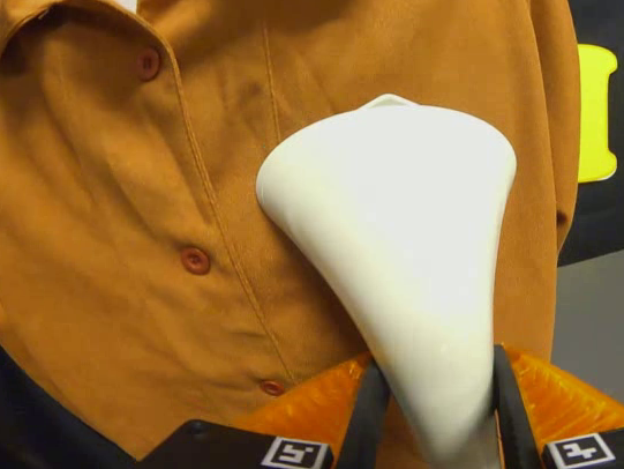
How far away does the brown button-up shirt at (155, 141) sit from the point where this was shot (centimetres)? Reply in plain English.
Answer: That's 14.4 cm.
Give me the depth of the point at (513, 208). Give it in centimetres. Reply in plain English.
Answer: About 15.4 cm from the camera.
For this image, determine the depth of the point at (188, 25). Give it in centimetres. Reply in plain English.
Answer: Looks like 12.3 cm.
